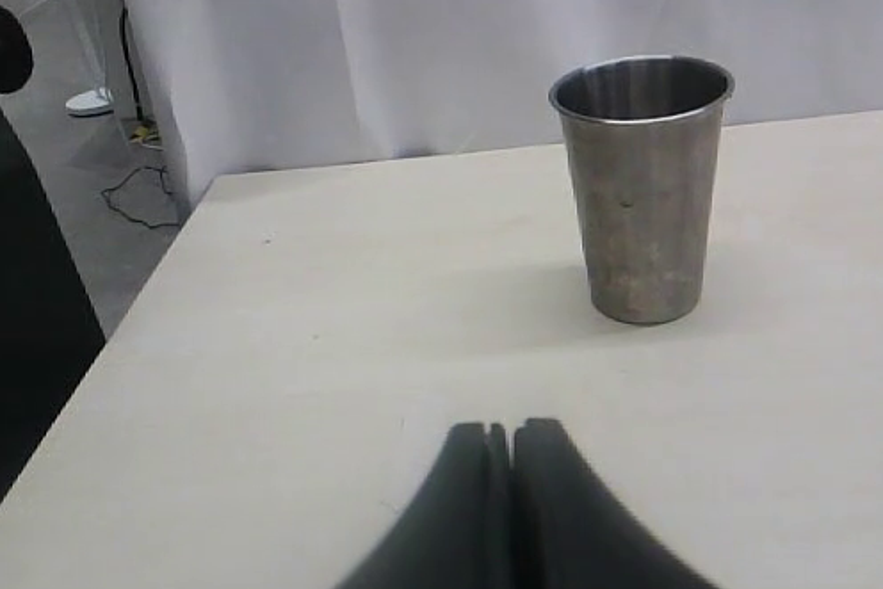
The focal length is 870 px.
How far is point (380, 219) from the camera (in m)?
0.608
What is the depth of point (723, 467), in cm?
37.4
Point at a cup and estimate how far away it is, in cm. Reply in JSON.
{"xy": [643, 191], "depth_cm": 42.1}
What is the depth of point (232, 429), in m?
0.429
